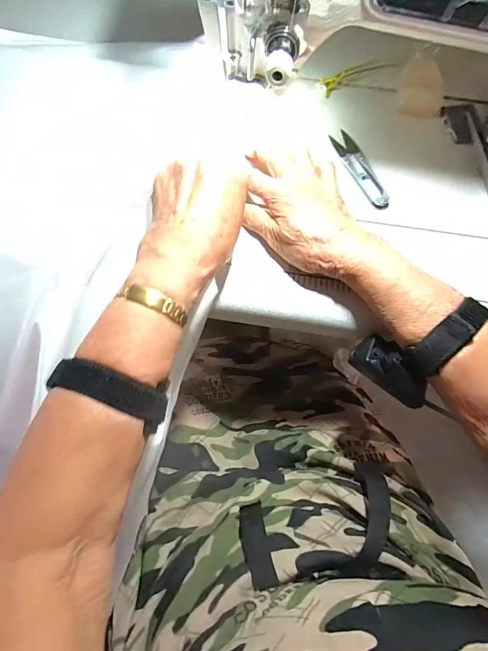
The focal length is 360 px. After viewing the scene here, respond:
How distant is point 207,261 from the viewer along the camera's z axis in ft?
0.867

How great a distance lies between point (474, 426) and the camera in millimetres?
272

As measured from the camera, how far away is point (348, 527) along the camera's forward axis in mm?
344

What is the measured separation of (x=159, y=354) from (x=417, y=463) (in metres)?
0.672

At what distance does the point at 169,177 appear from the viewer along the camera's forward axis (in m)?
0.268

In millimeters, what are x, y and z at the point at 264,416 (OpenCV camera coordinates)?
(31, 136, 542)

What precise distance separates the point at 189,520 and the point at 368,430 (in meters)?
0.241

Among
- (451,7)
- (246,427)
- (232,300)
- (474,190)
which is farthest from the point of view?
(232,300)

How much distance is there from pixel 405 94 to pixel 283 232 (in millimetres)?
225

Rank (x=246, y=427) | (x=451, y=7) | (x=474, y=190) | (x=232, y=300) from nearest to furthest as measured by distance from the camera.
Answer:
(x=451, y=7), (x=474, y=190), (x=246, y=427), (x=232, y=300)

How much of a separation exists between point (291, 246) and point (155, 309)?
127 millimetres

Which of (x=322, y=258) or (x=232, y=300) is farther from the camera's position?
(x=232, y=300)

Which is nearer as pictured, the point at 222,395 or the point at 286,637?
the point at 286,637

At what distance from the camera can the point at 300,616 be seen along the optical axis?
0.232m

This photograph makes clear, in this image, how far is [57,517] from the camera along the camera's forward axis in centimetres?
18.7

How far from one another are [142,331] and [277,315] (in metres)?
0.135

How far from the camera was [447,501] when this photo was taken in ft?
2.202

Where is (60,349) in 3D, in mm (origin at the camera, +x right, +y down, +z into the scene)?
(-125, 16, 247)

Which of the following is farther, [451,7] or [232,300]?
[232,300]

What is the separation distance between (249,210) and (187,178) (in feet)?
0.249

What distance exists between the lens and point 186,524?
0.411 meters

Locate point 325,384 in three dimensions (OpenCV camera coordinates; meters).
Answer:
(0.121, 0.087, 0.537)

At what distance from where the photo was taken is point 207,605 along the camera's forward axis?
0.298 meters
